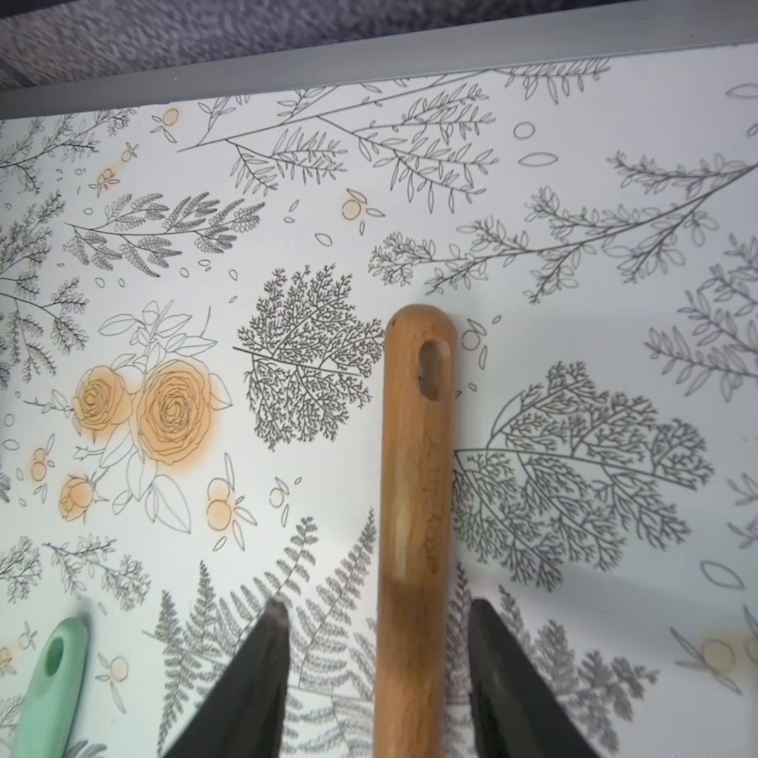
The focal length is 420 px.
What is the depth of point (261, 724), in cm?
7.3
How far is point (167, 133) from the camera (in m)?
0.195
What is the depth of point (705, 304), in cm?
11.6
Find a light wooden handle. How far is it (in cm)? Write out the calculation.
Position in the image: (415, 458)
Edges: (380, 530), (450, 533)
Size in the image = sqrt((450 - 380)^2 + (533 - 530)^2) = 70 px
Physical size ≈ 1.9 cm
Distance = focal length * physical size / size in the image = 420 * 1.9 / 70 = 11.4 cm
